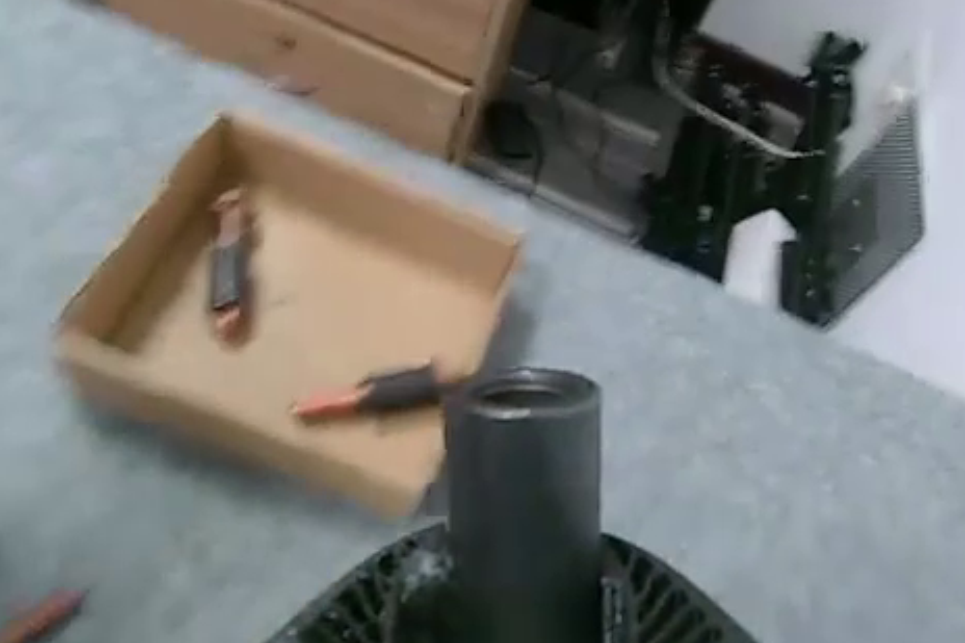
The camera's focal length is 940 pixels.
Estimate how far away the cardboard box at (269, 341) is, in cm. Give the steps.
True span ≈ 14.6 cm
Endpoints: (226, 449), (344, 160)
Span in the image = sqrt((344 - 226)^2 + (449 - 160)^2) = 312 px
Distance from the camera = focal length * true span / span in the image = 940 * 14.6 / 312 = 44.0 cm
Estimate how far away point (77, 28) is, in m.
0.472
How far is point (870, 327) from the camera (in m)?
1.046
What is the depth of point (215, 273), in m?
0.423
